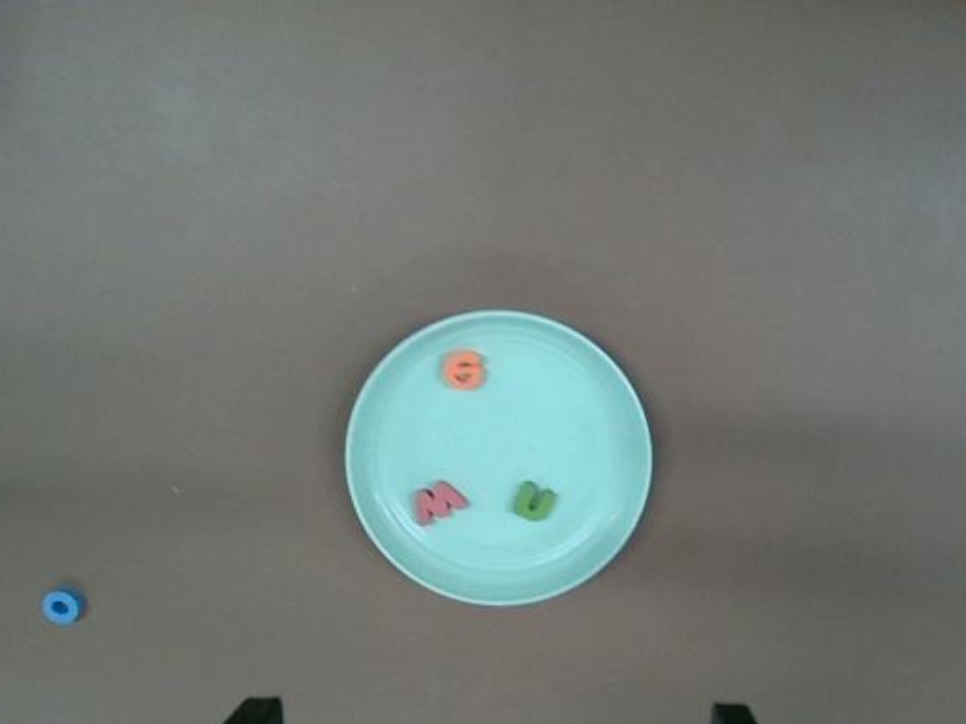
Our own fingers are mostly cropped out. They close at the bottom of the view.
Q1. How far are the pincers' tips from the blue plate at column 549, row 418? Roughly is fine. Use a full sentence.
A1. The gap between the jaw tips and the blue plate is about 13 inches.

